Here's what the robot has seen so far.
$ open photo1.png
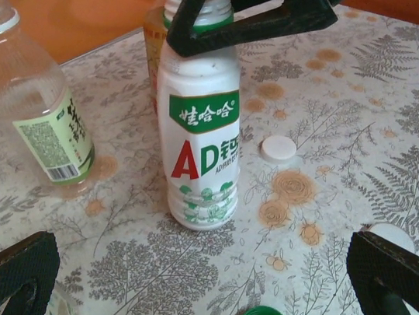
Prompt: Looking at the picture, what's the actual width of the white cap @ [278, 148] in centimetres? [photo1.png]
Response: 4.2 cm

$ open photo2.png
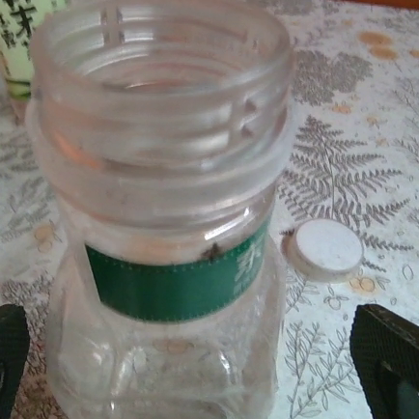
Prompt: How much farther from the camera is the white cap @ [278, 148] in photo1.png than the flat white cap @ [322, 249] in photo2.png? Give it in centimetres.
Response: 14.1 cm

